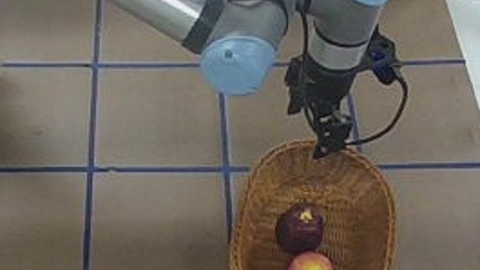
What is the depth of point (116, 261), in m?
1.10
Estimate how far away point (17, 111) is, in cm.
125.1
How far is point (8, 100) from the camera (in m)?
1.26
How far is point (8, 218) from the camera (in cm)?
114.0
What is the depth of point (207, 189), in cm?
116.3
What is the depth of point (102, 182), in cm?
117.8
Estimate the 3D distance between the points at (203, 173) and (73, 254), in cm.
27.2
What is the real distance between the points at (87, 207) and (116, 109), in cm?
21.4
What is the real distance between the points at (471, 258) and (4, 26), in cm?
97.0
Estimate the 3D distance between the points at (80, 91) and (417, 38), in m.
0.68
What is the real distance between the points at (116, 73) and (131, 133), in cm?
14.9
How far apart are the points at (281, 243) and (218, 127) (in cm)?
28.4
